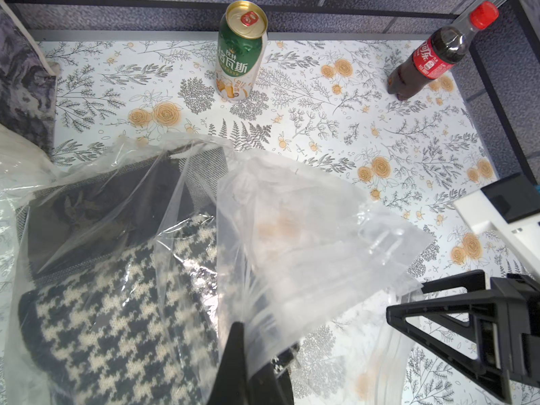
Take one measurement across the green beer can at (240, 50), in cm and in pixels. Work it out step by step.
Physical size ≈ 6.2 cm
Opposite edges: (217, 48), (264, 53)
Apparent size = √((264 − 217)² + (53 − 48)²) = 47 px
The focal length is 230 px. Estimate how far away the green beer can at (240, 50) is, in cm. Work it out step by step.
Distance from the camera = focal length × physical size / apparent size = 230 × 6.2 / 47 = 30.3 cm
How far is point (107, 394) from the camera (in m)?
0.215
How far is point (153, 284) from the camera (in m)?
0.233
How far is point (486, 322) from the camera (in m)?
0.175
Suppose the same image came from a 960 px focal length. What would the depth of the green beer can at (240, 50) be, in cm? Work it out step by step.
Distance from the camera = focal length × physical size / apparent size = 960 × 6.2 / 47 = 126.6 cm
